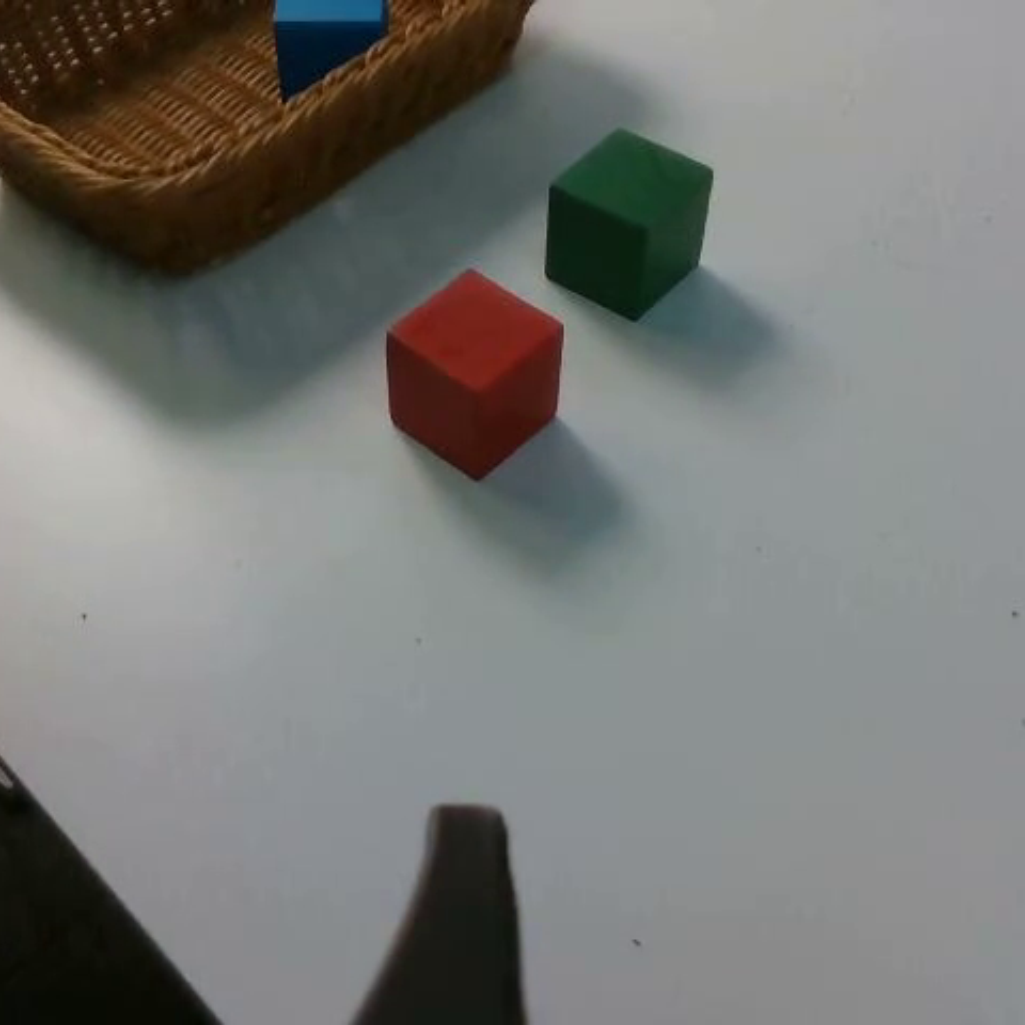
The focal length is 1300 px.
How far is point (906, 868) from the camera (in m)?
0.41
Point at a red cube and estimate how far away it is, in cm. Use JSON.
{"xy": [475, 370], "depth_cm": 48.1}
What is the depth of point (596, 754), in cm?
43.7
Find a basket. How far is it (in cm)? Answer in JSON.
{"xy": [188, 169], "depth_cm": 53.0}
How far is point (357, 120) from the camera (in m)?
0.59
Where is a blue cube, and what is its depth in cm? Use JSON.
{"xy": [325, 39], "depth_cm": 61.1}
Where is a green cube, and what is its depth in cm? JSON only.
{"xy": [628, 221], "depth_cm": 53.0}
